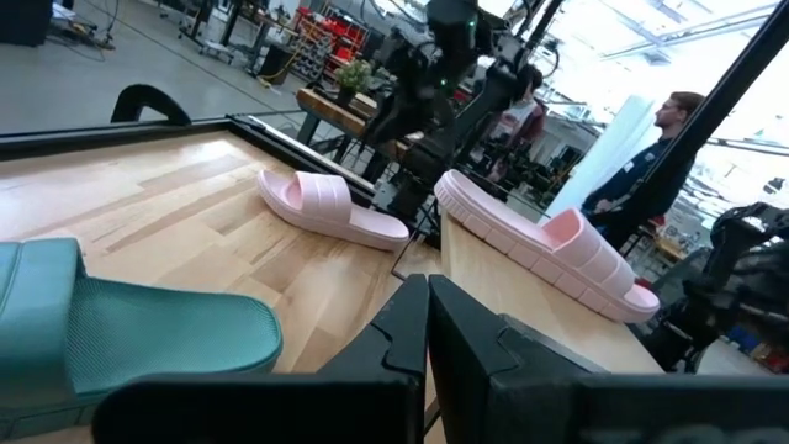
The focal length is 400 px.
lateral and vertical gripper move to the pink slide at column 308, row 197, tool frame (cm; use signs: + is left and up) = (+13.1, -9.3)
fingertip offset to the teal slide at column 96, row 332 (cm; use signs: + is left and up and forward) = (+19.1, -8.6, +10.3)
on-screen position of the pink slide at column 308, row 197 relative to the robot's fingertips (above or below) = above
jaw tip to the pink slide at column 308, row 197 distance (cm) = 45.0
